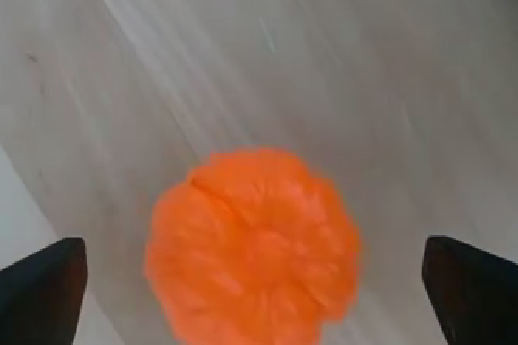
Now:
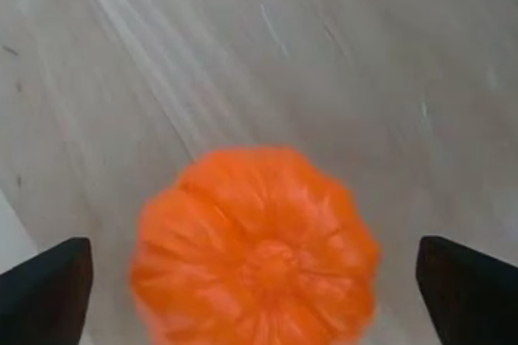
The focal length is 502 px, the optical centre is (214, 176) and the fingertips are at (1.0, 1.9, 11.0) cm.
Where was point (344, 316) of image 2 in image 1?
[330, 295]
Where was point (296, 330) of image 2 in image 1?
[290, 307]
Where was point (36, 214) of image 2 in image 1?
[56, 205]
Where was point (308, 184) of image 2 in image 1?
[300, 182]
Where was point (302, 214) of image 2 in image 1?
[295, 208]
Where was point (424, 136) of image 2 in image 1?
[403, 137]
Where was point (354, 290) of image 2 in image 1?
[339, 273]
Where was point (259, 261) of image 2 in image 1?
[259, 249]
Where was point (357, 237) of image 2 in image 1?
[342, 228]
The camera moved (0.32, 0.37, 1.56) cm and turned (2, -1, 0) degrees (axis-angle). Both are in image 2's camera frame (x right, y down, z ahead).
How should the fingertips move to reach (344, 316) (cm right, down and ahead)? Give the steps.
Match in image 1: (330, 295)
Lens distortion: small
With the camera's turn undone = (330, 295) rotated by (-2, 1, 0) degrees = (340, 314)
Disparity in x = 340 - 344 = -4 px, too small to triangulate
Depth by eye ≈ 9.6 cm
Right of the camera = (x - centre x) · depth / focal length = (344 - 214) · 9.6 / 502 = 2.5 cm
Down from the camera = (y - centre y) · depth / focal length = (316 - 176) · 9.6 / 502 = 2.7 cm
Offset = (right, down, depth) - fingertips = (2.5, 2.7, 9.6) - (1.0, 1.9, 11.0) = (1.5, 0.8, -1.4) cm
Would closing now pinch that exact spot? yes
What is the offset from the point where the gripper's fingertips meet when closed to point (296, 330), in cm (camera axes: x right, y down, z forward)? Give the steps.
Match in image 1: (290, 307)
Lens distortion: small
With the camera's turn undone = (290, 307) rotated by (-2, 1, 0) degrees = (300, 326)
Disparity in x = 300 - 296 = 4 px, too small to triangulate
Depth by eye ≈ 9.3 cm
Right of the camera = (x - centre x) · depth / focal length = (296 - 214) · 9.3 / 502 = 1.5 cm
Down from the camera = (y - centre y) · depth / focal length = (330 - 176) · 9.3 / 502 = 2.9 cm
Offset = (right, down, depth) - fingertips = (1.5, 2.9, 9.3) - (1.0, 1.9, 11.0) = (0.5, 1.0, -1.7) cm
Would closing now pinch that exact spot? yes
